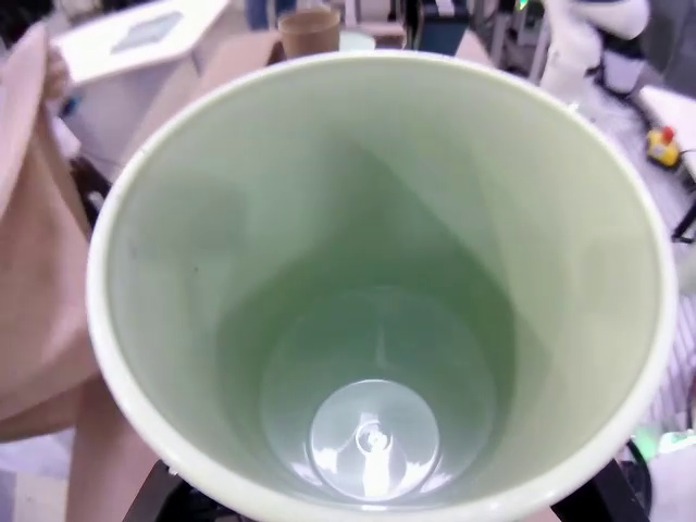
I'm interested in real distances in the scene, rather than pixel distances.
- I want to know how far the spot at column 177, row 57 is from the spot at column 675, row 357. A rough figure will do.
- 127 centimetres
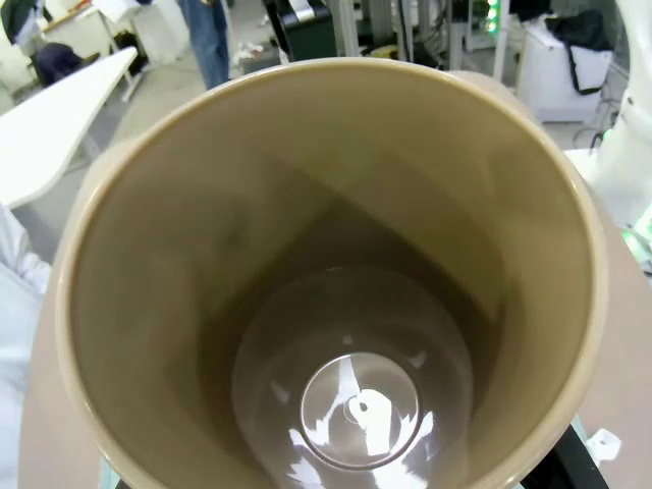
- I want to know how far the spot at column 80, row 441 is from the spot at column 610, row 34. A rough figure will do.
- 241 centimetres
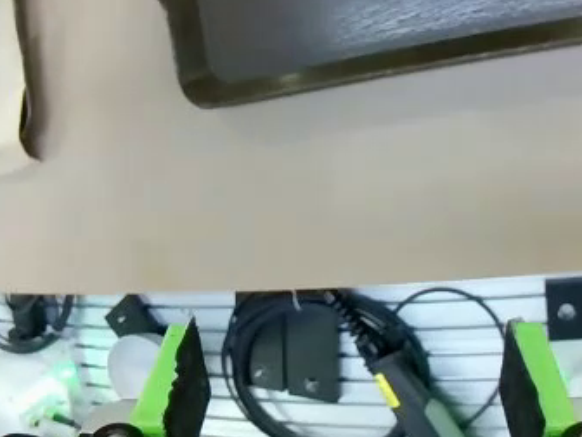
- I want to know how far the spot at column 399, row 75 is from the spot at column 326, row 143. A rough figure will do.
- 8 centimetres
